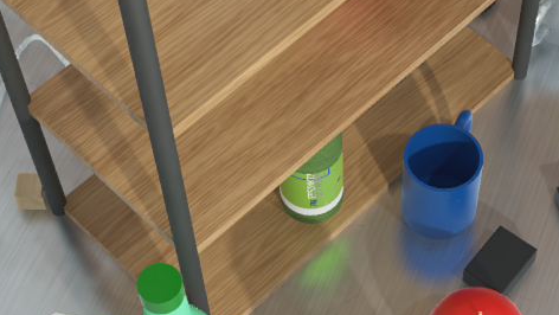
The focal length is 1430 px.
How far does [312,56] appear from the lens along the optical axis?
1122mm

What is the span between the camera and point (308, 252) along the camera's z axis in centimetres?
120.9

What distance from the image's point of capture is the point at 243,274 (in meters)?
1.202

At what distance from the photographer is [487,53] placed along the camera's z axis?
1308 millimetres

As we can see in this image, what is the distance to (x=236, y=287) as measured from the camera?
3.924 feet

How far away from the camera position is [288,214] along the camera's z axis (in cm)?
122.9

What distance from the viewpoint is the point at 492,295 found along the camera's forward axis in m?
1.116

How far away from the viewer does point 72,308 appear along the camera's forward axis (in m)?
1.205

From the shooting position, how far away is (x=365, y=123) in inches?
50.17
